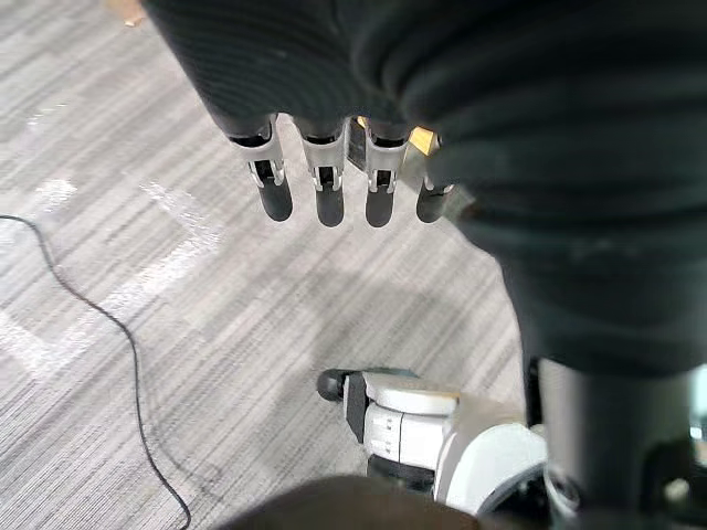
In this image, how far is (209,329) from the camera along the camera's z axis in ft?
1.894

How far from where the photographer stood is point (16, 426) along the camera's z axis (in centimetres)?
51.9

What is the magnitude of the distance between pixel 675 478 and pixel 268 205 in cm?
17.8

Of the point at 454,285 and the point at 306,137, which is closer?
the point at 306,137

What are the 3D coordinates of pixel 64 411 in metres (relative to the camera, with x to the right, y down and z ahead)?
(-0.479, 0.219, 0.530)

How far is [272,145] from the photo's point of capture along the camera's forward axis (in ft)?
0.376

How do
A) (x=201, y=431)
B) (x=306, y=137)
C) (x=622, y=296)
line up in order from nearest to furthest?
(x=622, y=296) → (x=306, y=137) → (x=201, y=431)

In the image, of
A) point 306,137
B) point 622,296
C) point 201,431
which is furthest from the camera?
point 201,431

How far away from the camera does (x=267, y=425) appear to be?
0.544 metres

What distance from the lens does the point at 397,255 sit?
0.641m

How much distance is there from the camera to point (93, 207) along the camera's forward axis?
2.046 ft

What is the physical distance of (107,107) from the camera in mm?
687

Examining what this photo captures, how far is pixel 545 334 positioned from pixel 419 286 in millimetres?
541

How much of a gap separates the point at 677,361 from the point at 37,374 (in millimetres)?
779

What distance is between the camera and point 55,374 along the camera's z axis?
542mm

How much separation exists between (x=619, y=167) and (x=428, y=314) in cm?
56.4

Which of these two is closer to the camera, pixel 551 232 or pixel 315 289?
pixel 551 232

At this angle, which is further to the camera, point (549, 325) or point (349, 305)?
point (349, 305)

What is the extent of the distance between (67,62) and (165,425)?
80.6 cm

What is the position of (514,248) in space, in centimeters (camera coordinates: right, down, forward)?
(3.7, -0.6, 8.0)

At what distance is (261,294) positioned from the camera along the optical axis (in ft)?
1.970

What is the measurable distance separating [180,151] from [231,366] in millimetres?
438

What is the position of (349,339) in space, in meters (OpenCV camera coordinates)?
(-0.022, 0.115, 0.591)
